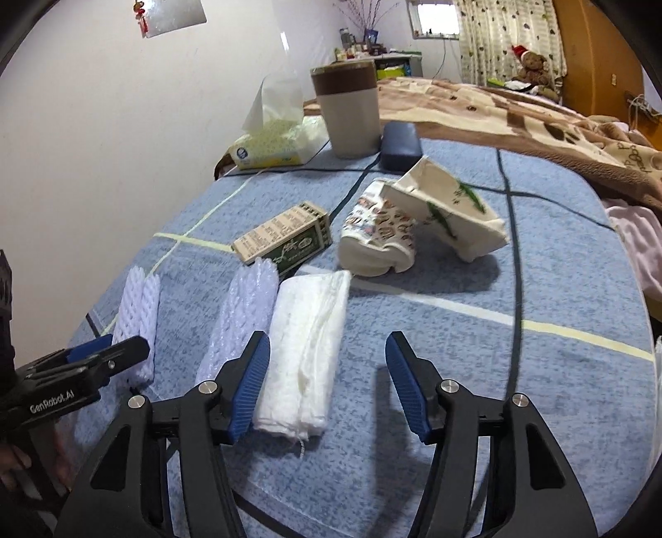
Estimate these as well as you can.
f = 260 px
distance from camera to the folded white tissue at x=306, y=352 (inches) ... 4.8
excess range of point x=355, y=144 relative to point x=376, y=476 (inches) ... 8.4
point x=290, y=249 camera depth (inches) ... 7.0
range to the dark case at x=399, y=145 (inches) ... 10.6
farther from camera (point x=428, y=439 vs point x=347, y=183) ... point x=347, y=183
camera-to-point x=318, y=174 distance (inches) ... 11.6
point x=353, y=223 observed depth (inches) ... 6.5
